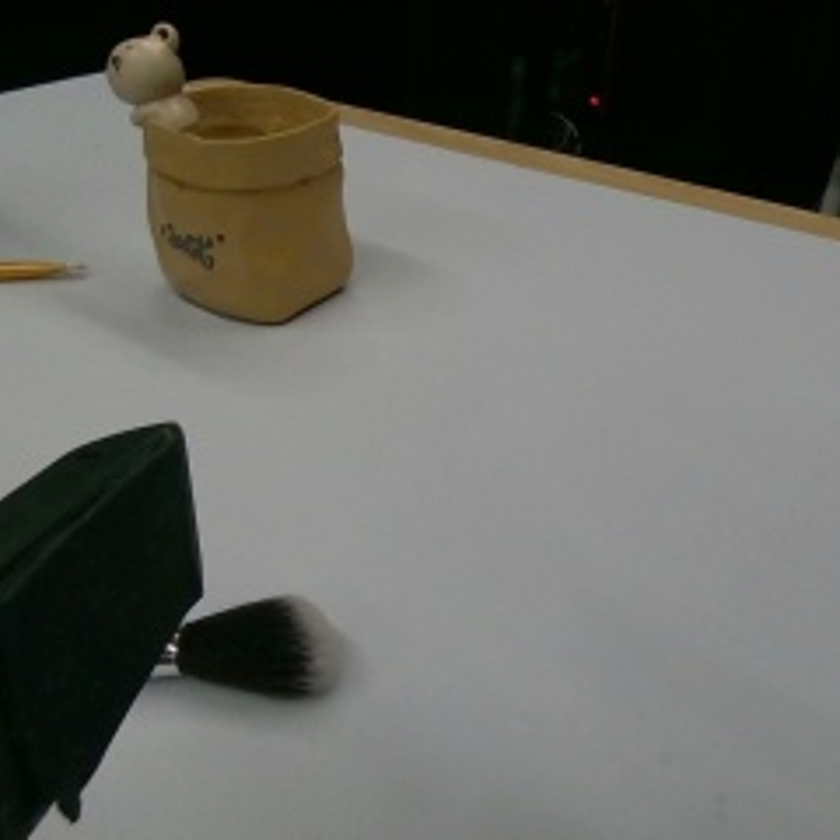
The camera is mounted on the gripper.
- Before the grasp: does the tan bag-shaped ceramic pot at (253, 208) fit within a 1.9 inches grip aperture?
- No
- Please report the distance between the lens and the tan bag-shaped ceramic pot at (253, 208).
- Roughly 11.2 inches from the viewpoint.
